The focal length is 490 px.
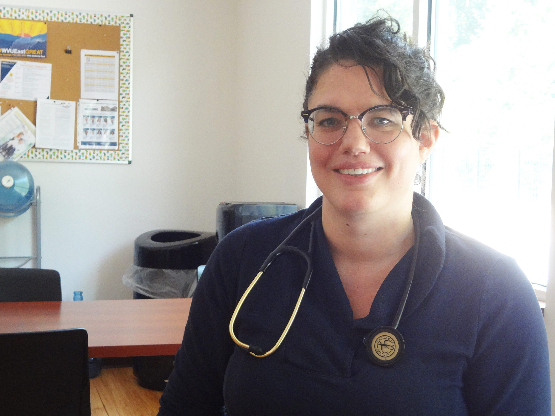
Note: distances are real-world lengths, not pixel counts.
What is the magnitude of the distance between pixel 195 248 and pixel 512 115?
1.87 metres

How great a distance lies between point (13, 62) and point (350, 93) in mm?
3252

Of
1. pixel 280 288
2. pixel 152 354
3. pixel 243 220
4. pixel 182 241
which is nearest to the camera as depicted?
pixel 280 288

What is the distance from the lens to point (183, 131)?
3.71 metres

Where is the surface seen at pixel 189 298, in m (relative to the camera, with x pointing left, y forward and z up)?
(0.37, 2.03, -0.38)

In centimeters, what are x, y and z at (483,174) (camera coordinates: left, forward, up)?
(-72, 171, 12)

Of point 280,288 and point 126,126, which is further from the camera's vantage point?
point 126,126

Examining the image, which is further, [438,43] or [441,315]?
[438,43]

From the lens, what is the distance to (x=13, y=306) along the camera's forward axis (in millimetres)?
1755

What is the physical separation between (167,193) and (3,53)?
1466 millimetres

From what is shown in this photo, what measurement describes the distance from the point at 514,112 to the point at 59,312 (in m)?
1.67

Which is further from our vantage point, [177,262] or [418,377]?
[177,262]

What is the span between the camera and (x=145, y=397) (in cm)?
270

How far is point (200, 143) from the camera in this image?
3.75 meters

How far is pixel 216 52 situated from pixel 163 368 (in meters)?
2.33

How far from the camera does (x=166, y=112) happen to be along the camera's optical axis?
12.0 feet

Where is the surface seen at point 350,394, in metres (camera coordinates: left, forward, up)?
(-0.12, 0.78, -0.30)

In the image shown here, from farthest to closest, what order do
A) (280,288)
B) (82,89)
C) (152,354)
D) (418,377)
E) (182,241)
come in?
1. (82,89)
2. (182,241)
3. (152,354)
4. (280,288)
5. (418,377)

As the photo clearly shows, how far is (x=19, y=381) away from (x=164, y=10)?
3182 mm

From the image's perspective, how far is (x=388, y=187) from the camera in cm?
89

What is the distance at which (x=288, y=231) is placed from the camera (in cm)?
102

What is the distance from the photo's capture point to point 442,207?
6.30 ft

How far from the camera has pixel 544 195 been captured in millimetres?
1462
